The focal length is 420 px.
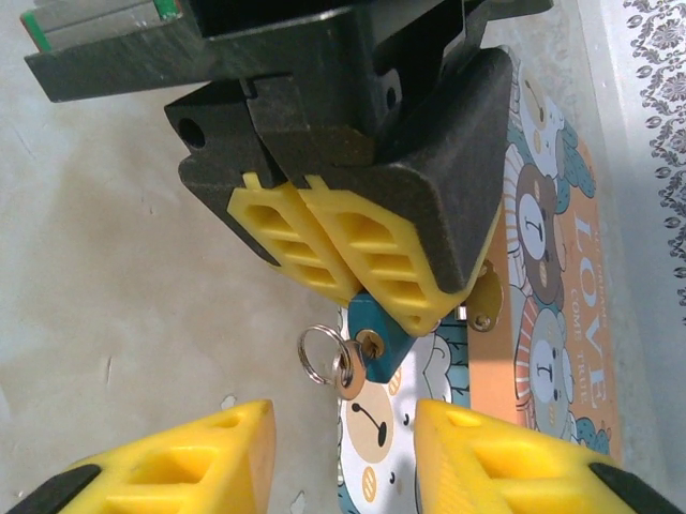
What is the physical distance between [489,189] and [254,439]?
6.7cm

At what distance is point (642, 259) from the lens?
51.2 centimetres

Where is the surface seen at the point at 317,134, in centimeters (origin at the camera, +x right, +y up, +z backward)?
(-0.3, 1.7, -5.7)

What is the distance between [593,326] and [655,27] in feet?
1.555

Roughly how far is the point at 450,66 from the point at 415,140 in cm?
2.4

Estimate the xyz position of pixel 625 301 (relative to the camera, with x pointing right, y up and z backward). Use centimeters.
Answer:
(31.8, -4.5, -47.0)

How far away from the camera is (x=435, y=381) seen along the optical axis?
14.2 cm

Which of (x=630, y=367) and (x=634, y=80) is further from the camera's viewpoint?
(x=634, y=80)

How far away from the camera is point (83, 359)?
122 mm

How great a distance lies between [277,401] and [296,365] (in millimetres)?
16

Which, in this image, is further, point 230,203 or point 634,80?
point 634,80

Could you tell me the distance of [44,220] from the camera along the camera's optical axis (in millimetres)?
120

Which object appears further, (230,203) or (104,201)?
(104,201)

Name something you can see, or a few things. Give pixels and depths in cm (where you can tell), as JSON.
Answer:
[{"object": "key", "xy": [349, 375], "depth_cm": 10.0}, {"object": "loose wire ring", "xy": [318, 353]}]

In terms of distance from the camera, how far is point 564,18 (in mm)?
450

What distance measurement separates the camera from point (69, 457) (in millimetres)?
117

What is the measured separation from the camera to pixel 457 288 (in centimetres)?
8.3

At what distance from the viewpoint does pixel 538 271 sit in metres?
0.152
